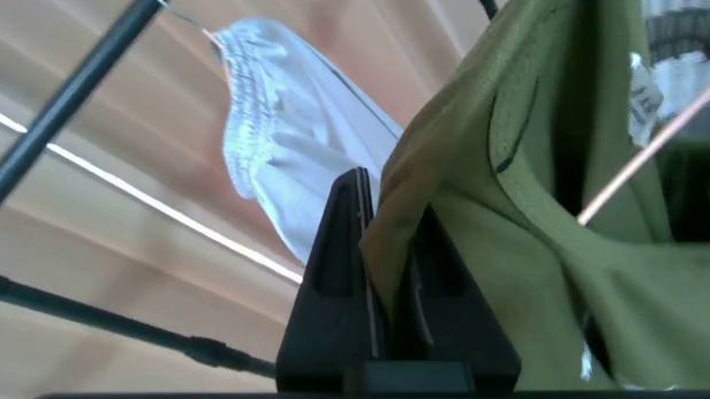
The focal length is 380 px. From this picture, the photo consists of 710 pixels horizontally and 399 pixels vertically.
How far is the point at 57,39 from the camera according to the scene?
1.801 ft

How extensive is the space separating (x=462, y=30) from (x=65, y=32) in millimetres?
891

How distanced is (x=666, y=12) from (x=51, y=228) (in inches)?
55.65

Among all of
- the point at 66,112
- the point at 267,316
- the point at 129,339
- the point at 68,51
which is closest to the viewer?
the point at 66,112

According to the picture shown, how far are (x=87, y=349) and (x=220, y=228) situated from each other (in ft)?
1.096

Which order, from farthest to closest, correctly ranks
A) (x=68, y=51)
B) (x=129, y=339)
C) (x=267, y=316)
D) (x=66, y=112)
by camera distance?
1. (x=267, y=316)
2. (x=129, y=339)
3. (x=68, y=51)
4. (x=66, y=112)

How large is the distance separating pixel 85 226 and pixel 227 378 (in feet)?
1.665

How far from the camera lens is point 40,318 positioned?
2.092 feet

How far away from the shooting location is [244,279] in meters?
0.862

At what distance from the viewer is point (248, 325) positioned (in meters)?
0.905

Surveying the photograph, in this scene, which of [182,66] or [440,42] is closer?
[182,66]

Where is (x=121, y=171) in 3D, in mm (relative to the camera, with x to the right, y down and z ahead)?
(-420, -51, 659)

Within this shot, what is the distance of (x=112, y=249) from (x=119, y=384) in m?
0.305

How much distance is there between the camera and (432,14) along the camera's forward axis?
3.101 feet

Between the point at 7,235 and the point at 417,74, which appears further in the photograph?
the point at 417,74

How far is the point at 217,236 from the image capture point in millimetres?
786

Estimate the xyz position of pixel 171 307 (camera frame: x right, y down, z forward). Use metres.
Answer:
(-0.386, 0.226, 0.772)

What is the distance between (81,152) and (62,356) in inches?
15.27

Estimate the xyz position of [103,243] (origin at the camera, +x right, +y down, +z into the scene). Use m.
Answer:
(-0.464, 0.082, 0.673)

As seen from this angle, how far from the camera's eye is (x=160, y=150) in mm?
685

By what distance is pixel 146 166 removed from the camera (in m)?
0.679

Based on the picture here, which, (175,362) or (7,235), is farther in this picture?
(175,362)

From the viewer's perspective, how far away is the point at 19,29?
52.0 centimetres
